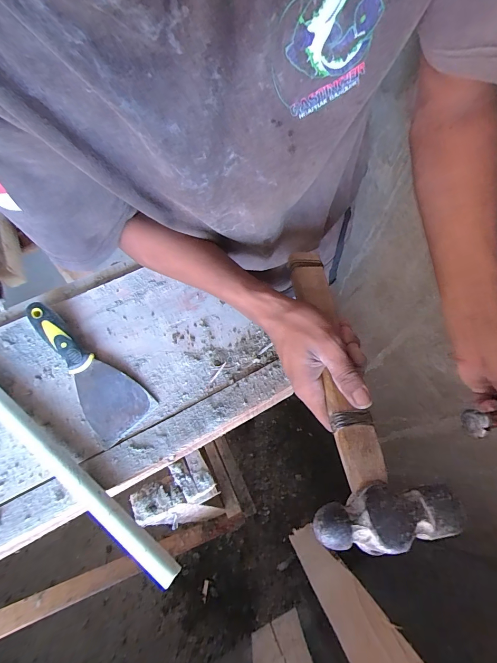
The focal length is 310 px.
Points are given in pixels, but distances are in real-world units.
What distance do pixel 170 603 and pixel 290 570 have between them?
420 millimetres

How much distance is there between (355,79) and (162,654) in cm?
147.6

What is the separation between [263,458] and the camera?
4.176 feet

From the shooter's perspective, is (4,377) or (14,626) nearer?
(4,377)

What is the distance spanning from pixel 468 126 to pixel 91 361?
0.461 meters

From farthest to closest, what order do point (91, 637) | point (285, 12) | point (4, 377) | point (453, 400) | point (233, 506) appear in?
point (91, 637)
point (233, 506)
point (453, 400)
point (4, 377)
point (285, 12)

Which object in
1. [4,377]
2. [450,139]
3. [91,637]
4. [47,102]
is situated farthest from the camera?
[91,637]

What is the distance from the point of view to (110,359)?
0.381 meters

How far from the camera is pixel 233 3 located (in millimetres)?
170

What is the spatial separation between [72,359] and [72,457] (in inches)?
4.26

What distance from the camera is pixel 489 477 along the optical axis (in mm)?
611

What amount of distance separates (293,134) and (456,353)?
279 mm

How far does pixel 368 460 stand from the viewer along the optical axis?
244mm

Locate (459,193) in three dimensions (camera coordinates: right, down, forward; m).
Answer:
(0.215, -0.140, 0.318)

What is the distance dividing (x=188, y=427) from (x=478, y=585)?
2.668 ft

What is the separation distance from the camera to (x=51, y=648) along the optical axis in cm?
100.8

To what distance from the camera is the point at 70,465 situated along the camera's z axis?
321mm

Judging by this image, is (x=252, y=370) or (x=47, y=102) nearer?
(x=47, y=102)

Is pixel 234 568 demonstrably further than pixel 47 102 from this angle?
Yes

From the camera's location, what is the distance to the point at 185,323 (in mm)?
405

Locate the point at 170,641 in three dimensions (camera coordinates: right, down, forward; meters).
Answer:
(-0.251, 0.998, 1.008)

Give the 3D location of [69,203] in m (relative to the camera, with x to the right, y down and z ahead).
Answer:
(-0.166, -0.119, 0.291)

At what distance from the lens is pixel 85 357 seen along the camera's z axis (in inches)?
14.49
